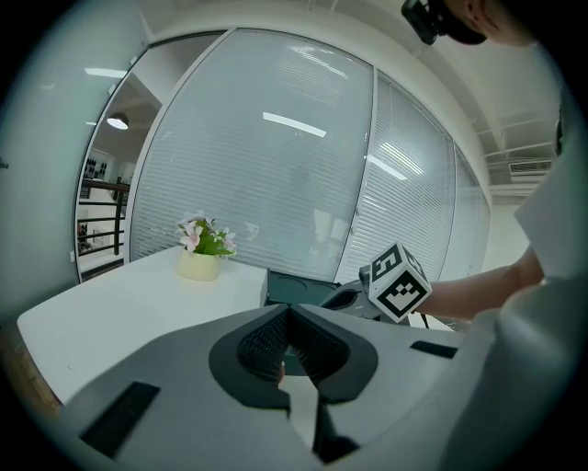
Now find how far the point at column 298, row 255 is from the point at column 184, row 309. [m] Best guess: 0.493 m.
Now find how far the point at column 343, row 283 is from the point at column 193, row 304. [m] Best guess: 0.668 m.
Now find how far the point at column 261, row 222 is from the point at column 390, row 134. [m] Best guess: 0.961 m.
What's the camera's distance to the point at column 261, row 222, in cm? The point at column 261, row 222 sits about 60.1 cm away.
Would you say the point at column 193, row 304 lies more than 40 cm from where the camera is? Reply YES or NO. NO
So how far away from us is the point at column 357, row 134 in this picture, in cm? It's roughly 61.9 cm from the lens.
